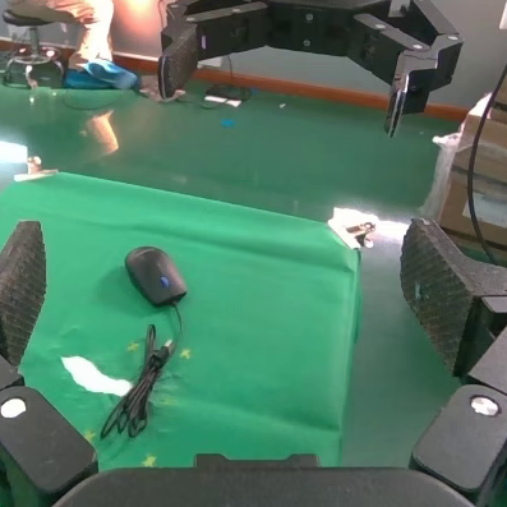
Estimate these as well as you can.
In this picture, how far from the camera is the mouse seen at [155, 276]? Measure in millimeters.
743 mm

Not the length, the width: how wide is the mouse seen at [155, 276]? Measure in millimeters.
60 mm

